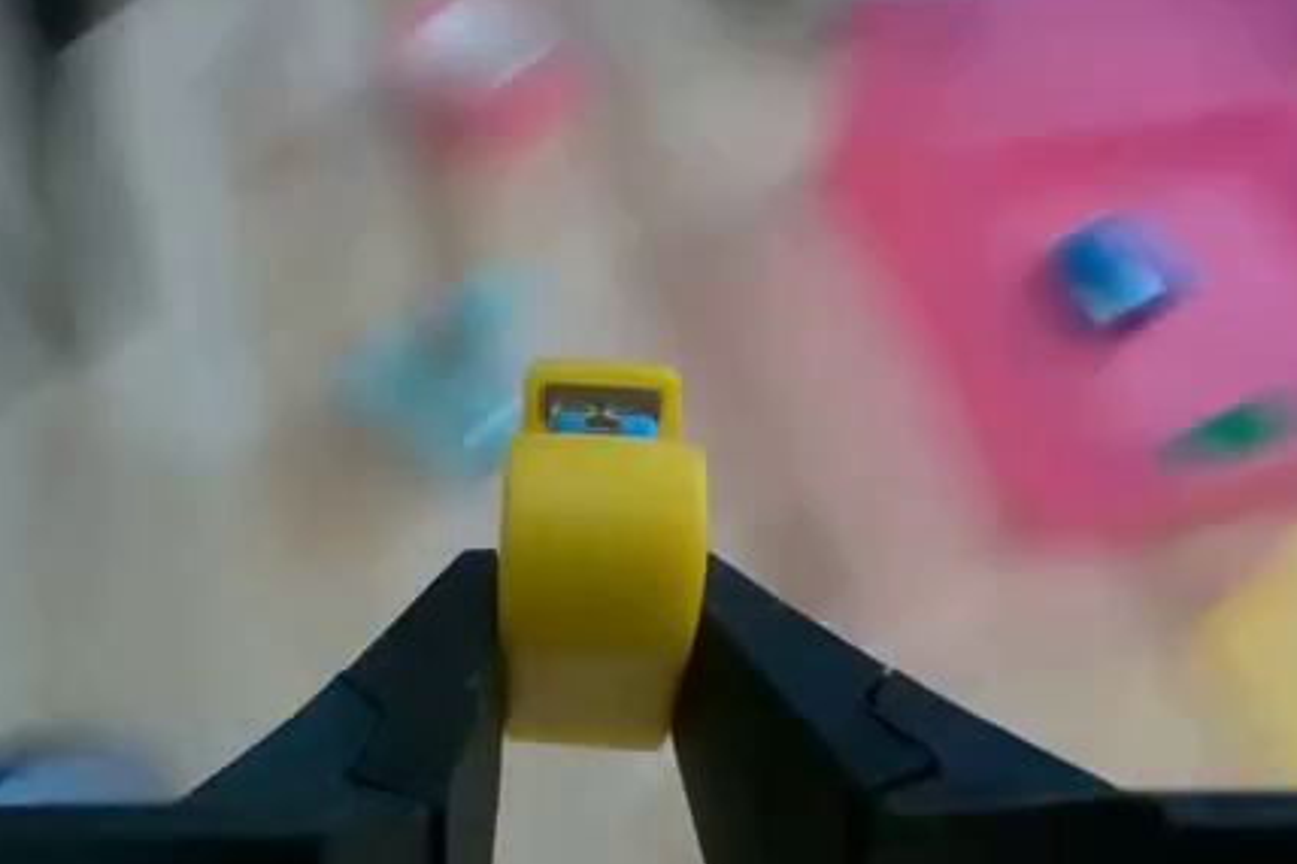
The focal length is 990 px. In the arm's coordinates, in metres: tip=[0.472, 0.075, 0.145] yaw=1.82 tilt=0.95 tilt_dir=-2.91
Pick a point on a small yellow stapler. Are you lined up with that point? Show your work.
Small yellow stapler: at (601, 550)
Spot straight below the gripper: (602, 605)
Gap right in the image ≈ -0.003 m
Gap up in the image ≈ -0.005 m (as if seen from straight overhead; perspective puts the point's pixel above the landing spot)
Image right, in the arm's axes = (cos(yaw), sin(yaw)) = (cos(1.82), sin(1.82)) = (-0.247, 0.969)
Image up, in the arm's axes = (-sin(yaw), cos(yaw)) = (-0.969, -0.247)
Move = gap right × image right + gap up × image up = -0.003 × (-0.247, 0.969) + (-0.005) × (-0.969, -0.247) = (0.006, -0.002) m
Target = tip + move = (0.472, 0.075) + (0.006, -0.002) = (0.478, 0.073) m
Distance to move = √(0.006² + (-0.002)²) = 0.006 m
Lined up (within 0.02 m)? 0.006 < 0.02, so yes
